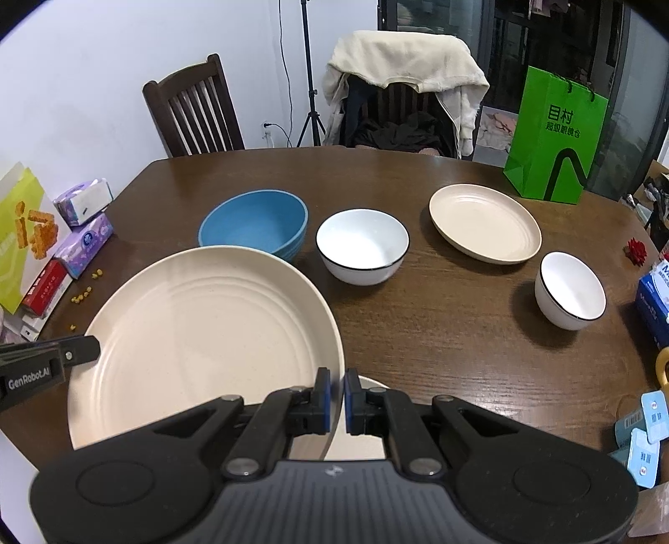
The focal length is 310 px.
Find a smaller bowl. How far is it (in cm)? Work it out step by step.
Position in the image: (363, 246)
Edge pixels: (317, 247), (408, 247)
Apparent size = 408 - 317 = 91 px
True size ≈ 11.2 cm
Distance from the camera = focal length × true size / apparent size = 310 × 11.2 / 91 = 38.2 cm
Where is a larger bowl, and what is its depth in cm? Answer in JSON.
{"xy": [266, 219], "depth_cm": 44.8}
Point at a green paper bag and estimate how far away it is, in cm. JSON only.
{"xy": [560, 118], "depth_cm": 38.6}
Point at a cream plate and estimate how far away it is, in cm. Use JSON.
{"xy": [212, 322], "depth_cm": 19.3}
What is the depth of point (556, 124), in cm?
40.0
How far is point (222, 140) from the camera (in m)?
1.03
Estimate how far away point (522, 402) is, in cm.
29.7
